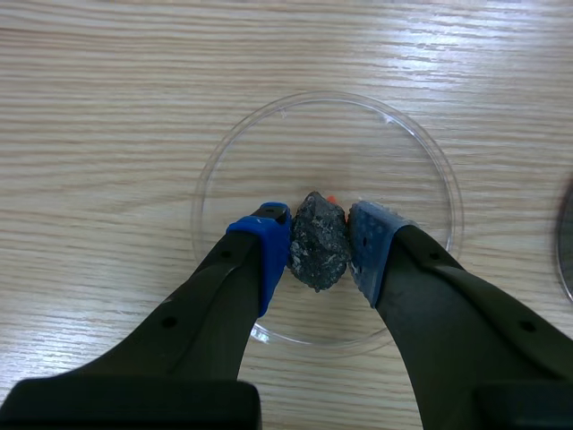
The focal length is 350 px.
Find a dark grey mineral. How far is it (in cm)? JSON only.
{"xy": [319, 233], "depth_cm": 13.3}
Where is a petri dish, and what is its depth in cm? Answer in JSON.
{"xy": [343, 145], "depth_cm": 12.3}
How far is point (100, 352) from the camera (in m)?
0.140
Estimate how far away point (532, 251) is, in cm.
12.2
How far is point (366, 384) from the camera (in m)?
0.134
